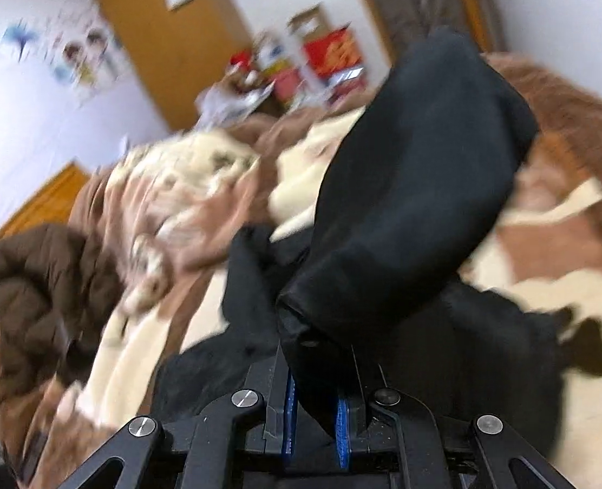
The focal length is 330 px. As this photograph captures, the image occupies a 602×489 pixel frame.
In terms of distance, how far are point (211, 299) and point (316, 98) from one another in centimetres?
214.2

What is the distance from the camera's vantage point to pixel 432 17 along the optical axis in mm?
2233

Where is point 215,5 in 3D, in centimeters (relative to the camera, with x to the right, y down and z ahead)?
(-60.6, -166.6, 182.5)

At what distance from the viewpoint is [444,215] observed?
0.226ft

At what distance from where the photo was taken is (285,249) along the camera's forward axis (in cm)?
55.2

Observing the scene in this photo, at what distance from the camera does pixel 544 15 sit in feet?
3.742

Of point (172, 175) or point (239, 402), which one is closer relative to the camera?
point (239, 402)

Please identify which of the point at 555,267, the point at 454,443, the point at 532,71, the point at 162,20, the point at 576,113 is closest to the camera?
the point at 454,443

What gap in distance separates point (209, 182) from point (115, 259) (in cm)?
35.2

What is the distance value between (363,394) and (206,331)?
546 millimetres

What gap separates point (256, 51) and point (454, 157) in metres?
2.660

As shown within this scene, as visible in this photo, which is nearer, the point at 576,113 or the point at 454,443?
the point at 454,443

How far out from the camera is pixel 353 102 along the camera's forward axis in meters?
0.999

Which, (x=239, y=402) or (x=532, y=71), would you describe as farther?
(x=532, y=71)

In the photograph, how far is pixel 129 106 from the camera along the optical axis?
6.758ft

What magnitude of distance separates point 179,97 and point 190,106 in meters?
0.115

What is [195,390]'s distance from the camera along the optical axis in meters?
0.420

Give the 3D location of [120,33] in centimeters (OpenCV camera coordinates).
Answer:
(-140.2, -162.8, 191.3)

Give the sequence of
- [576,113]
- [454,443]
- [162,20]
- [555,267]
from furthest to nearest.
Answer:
[162,20]
[576,113]
[555,267]
[454,443]

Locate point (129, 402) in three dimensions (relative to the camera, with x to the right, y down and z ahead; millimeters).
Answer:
(-326, 295, 518)

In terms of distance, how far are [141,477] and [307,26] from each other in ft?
8.984

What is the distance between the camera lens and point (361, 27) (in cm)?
219.8

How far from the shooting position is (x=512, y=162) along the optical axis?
0.065m
